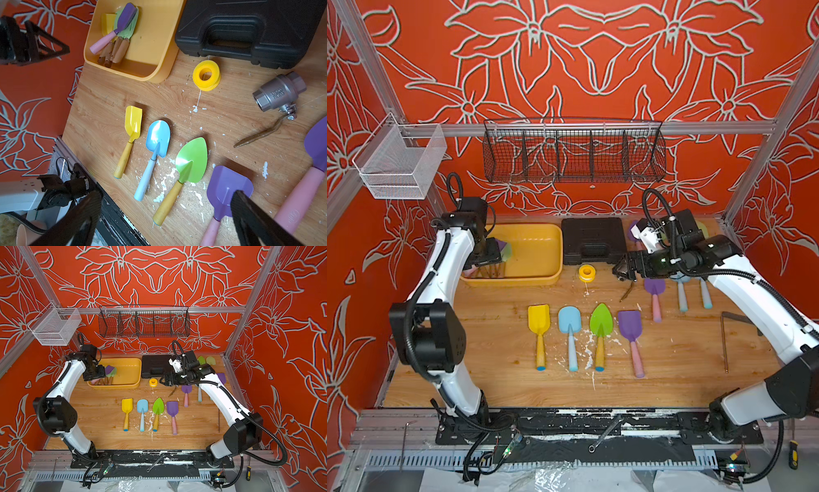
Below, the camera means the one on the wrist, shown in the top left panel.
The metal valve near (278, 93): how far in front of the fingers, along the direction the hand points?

0.155 m more.

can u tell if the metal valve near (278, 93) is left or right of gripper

I'd say right.

